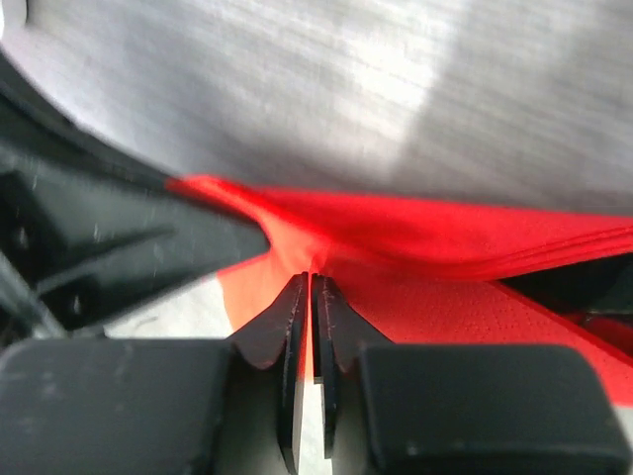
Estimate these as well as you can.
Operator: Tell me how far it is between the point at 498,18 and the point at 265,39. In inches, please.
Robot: about 2.9 in
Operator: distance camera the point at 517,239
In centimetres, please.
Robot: about 9.7 cm
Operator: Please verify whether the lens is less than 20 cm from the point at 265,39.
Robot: yes
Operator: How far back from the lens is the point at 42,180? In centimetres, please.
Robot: about 12.1 cm
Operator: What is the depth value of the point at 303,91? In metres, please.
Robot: about 0.129 m
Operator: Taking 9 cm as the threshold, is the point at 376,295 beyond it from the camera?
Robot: yes
